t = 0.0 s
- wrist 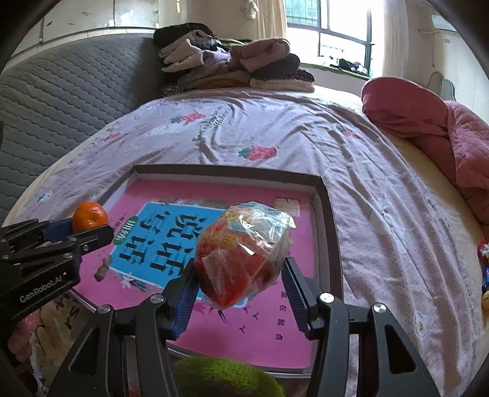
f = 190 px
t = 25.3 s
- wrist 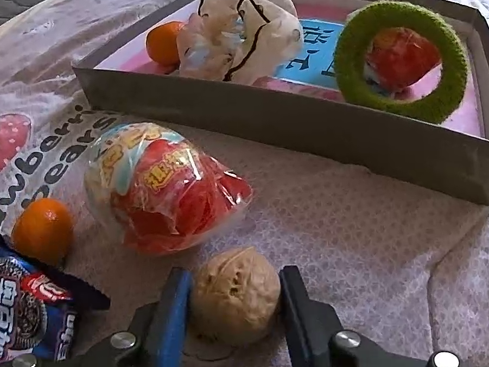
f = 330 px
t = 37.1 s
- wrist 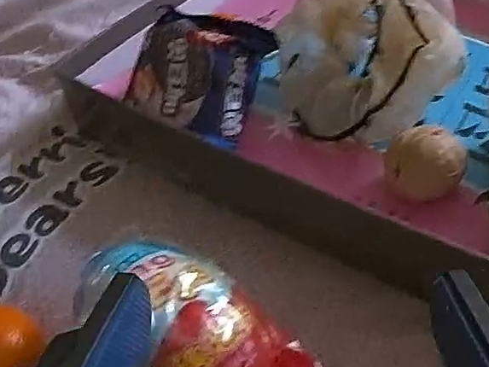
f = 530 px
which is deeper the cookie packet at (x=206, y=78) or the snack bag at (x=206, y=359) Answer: The cookie packet, it's more distant.
